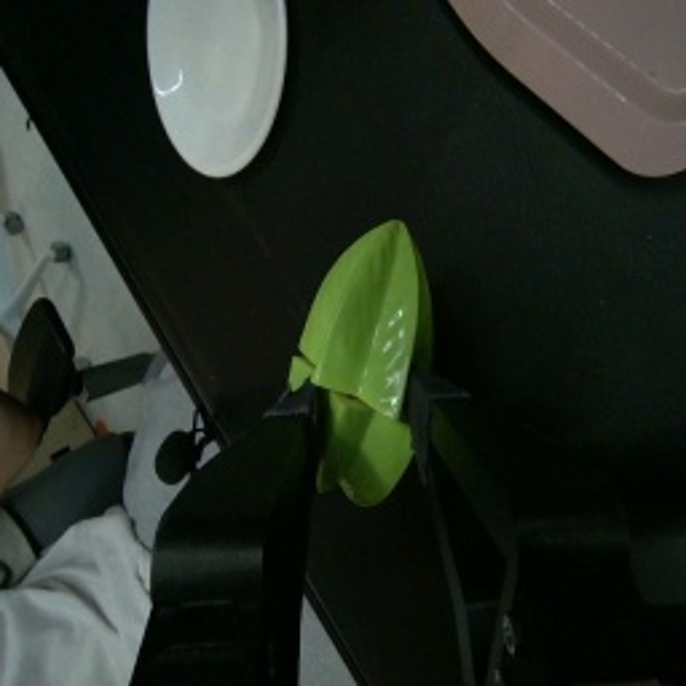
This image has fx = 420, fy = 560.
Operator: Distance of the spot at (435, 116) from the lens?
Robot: 0.180 metres
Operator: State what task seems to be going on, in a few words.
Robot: picking up or placing an object
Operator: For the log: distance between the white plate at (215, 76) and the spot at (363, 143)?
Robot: 0.103 metres
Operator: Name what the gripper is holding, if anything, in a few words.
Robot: a green starfruit-like object
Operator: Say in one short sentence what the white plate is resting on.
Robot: The white plate is on the black table.
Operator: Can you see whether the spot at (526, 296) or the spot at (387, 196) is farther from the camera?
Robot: the spot at (387, 196)
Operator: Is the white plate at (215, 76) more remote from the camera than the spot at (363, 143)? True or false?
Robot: true
